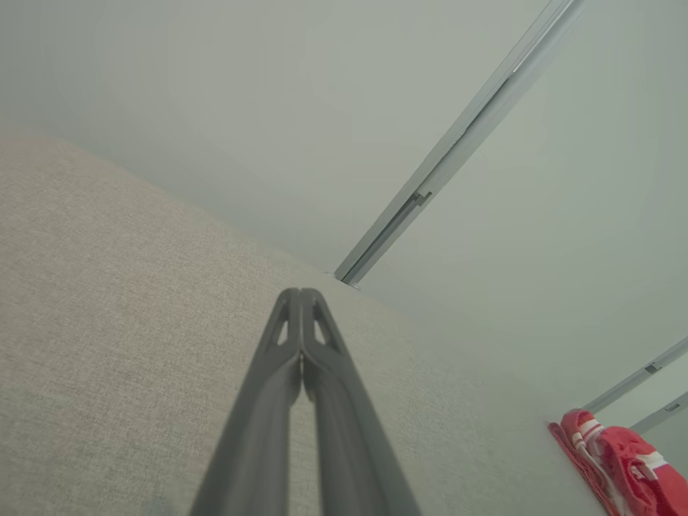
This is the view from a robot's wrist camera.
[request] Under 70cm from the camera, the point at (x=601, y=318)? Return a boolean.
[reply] False
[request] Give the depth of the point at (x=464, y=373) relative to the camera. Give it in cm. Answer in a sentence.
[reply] The picture puts the point at (x=464, y=373) at a depth of 46.5cm.
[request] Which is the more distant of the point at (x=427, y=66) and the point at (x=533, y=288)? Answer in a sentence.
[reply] Ranking the point at (x=427, y=66) and the point at (x=533, y=288) by depth, the farther comes out as the point at (x=533, y=288).
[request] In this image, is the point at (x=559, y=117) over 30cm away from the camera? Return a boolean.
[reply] True
